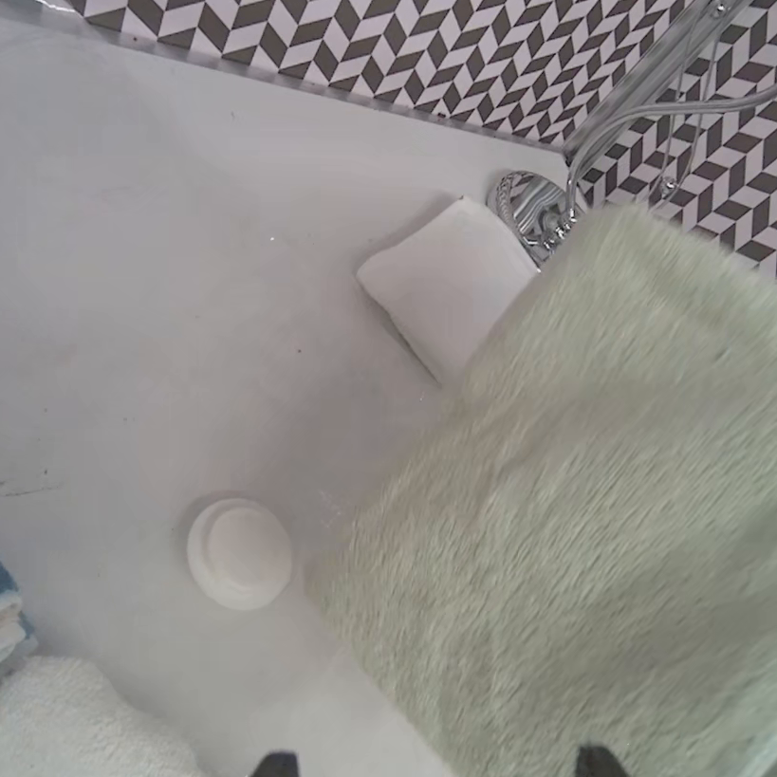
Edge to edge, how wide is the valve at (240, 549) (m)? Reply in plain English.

Approximately 0.059 m.

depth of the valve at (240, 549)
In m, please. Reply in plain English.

Roughly 0.339 m.

